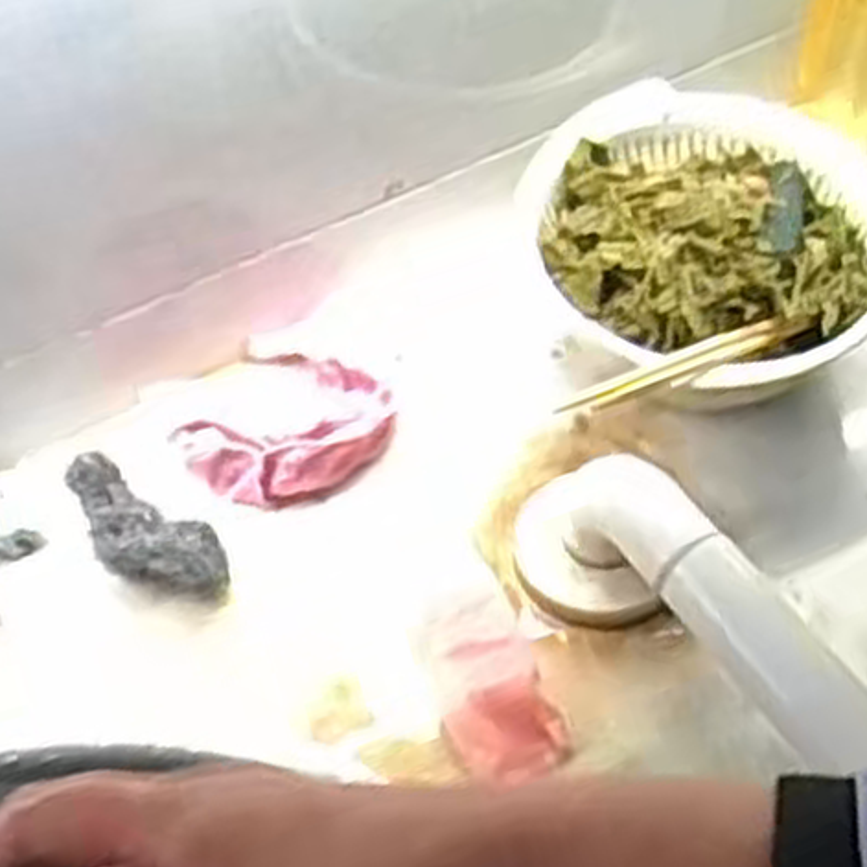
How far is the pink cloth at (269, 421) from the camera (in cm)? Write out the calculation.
Edge pixels: (171, 429), (396, 427)
Real span ≈ 10.1 cm
Apparent span = √((396 − 171)² + (429 − 427)²) = 225 px
Focal length ≈ 1460 px
Distance = focal length × real span ÷ apparent span = 1460 × 10.1 ÷ 225 = 65.5 cm
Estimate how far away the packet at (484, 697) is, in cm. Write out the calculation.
Edge pixels: (444, 595), (524, 780)
Real span ≈ 8.2 cm
Apparent span = √((524 − 444)² + (780 − 595)²) = 202 px
Distance = focal length × real span ÷ apparent span = 1460 × 8.2 ÷ 202 = 59.3 cm
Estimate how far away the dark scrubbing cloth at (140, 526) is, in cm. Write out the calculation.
Edge pixels: (64, 481), (228, 589)
Real span ≈ 8.3 cm
Apparent span = √((228 − 64)² + (589 − 481)²) = 196 px
Distance = focal length × real span ÷ apparent span = 1460 × 8.3 ÷ 196 = 61.8 cm
